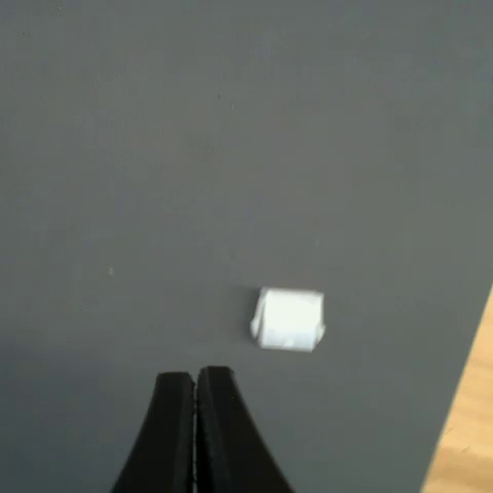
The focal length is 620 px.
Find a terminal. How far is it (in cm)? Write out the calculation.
Position in the image: (288, 319)
Endpoints: (253, 317), (323, 322)
Size in pixels = √((323 - 253)² + (322 - 317)²) = 70 px
Physical size ≈ 2.9 cm
Distance from the camera = focal length × physical size / size in pixels = 620 × 2.9 / 70 = 25.7 cm
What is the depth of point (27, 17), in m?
0.261
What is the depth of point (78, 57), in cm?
26.3
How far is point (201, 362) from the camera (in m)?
0.271
